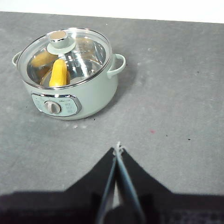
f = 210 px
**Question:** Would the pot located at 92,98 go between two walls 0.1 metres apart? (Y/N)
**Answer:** N

